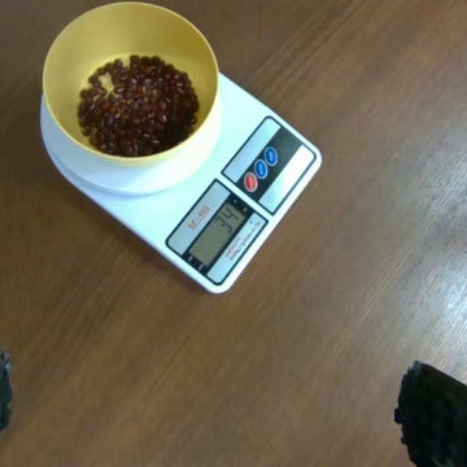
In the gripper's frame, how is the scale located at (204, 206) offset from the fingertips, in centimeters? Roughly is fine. The fingertips will meet the scale located at (204, 206) after a gripper-frame move of 1 cm to the left, 6 cm down and 24 cm forward.
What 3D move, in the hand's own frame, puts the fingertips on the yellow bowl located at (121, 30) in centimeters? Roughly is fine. Approximately 7 cm to the left, 7 cm up and 28 cm forward.
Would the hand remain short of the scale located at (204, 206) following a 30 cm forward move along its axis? no
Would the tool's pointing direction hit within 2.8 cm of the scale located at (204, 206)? no
